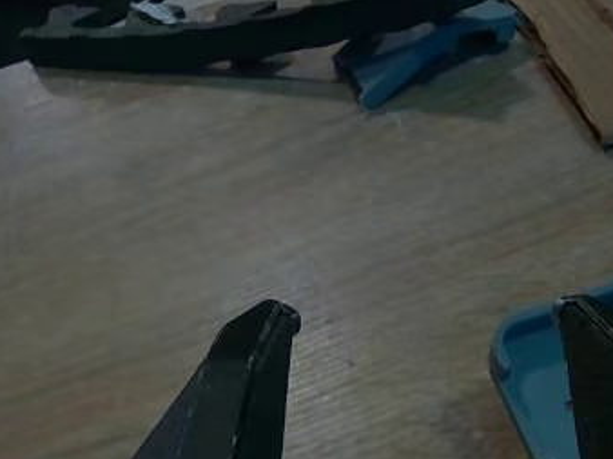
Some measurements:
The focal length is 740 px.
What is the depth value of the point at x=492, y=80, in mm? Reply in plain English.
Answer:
The depth of the point at x=492, y=80 is 325 mm.
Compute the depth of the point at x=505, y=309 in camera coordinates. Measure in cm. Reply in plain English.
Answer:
The camera is separated from the point at x=505, y=309 by 23.2 cm.
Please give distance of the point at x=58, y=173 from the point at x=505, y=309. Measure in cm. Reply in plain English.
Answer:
The segment joining the point at x=58, y=173 and the point at x=505, y=309 has a length of 21.0 cm.
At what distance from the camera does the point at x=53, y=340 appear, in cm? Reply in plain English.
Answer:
The distance between the lens and the point at x=53, y=340 is 26.5 cm.
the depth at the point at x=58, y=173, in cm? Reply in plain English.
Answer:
The point at x=58, y=173 is at a depth of 34.0 cm.
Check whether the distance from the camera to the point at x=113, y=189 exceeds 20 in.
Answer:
nope
